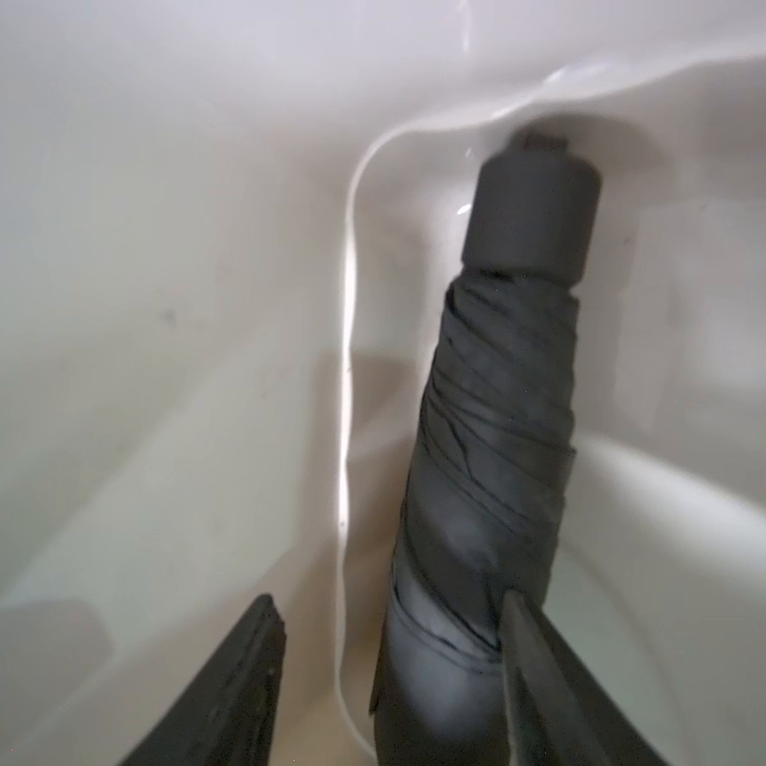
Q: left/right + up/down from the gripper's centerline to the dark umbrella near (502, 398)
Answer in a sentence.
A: Relative to where the gripper currently aims, the dark umbrella near (502, 398) lies 23 mm to the right and 44 mm up.
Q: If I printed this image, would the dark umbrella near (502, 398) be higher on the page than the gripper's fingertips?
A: Yes.
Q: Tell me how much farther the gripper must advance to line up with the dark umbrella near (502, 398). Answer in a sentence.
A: The remaining forward travel before the fingers are even with the dark umbrella near (502, 398) is 18 mm.
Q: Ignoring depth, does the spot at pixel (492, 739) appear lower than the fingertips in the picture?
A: Yes.
